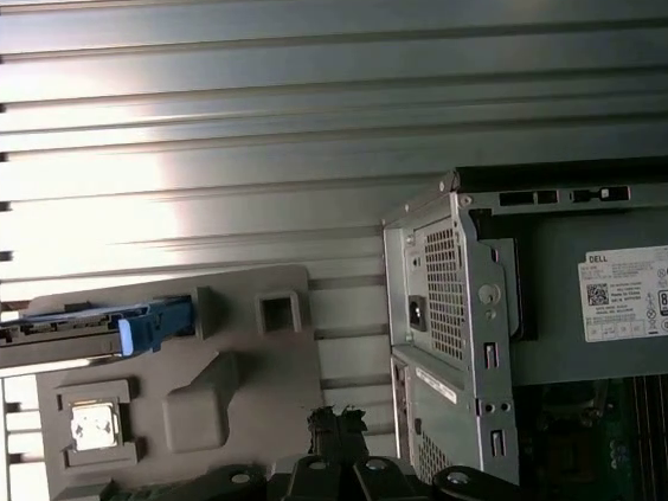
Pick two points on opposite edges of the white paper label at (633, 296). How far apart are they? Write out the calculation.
Real size ≈ 4.2 cm
Edge pixels: (629, 248), (637, 337)
Size in pixels = √((637 − 629)² + (337 − 248)²) = 89 px
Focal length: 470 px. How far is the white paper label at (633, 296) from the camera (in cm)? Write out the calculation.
Distance from the camera = focal length × real size / size in pixels = 470 × 4.2 / 89 = 22.2 cm
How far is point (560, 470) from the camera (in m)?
0.356
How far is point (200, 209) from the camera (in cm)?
37.2
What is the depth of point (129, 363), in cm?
35.8
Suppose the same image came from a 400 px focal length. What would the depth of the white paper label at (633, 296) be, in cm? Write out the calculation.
Distance from the camera = focal length × real size / size in pixels = 400 × 4.2 / 89 = 18.9 cm
